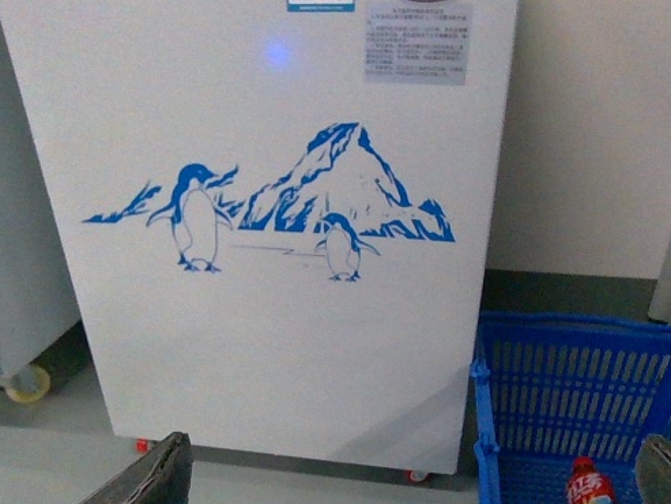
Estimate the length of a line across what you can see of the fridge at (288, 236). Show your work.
Actual size ≈ 52.2 cm
Edges: (60, 236), (486, 236)
Apparent size = 486 - 60 = 426 px
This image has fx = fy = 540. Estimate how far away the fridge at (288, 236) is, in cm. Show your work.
Distance = focal length × actual size / apparent size = 540 × 52.2 / 426 = 66.2 cm
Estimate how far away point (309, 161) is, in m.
0.585
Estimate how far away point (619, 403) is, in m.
0.822
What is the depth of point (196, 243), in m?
0.650
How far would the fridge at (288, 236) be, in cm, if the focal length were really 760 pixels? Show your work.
Distance = focal length × actual size / apparent size = 760 × 52.2 / 426 = 93.1 cm
